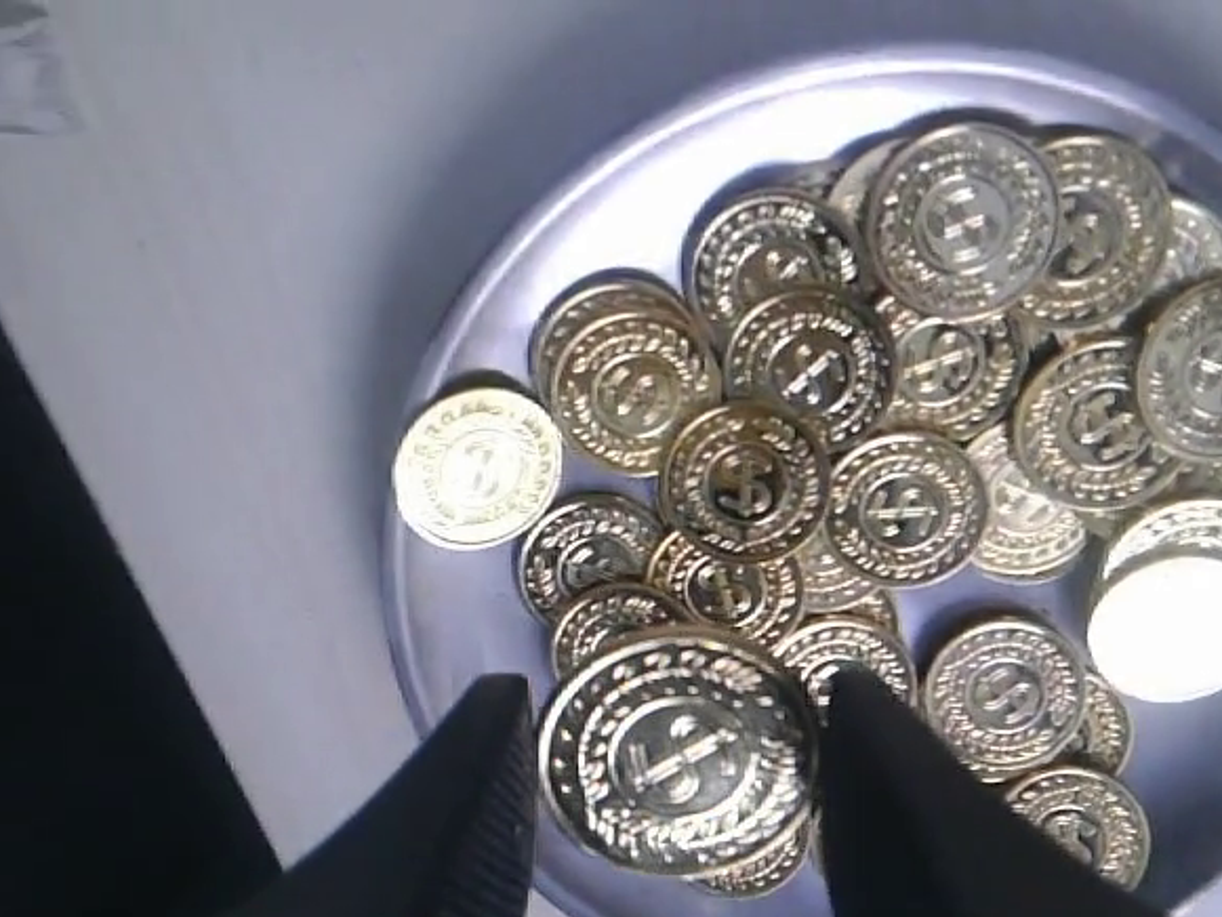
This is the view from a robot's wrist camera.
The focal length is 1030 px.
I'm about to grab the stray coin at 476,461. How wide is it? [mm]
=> Just about 32 mm.
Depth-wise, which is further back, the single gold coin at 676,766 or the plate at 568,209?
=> Farther: the plate
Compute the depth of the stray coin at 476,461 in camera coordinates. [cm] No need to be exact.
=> About 20 cm.
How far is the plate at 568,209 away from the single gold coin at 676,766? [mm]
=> Around 108 mm, point to point.
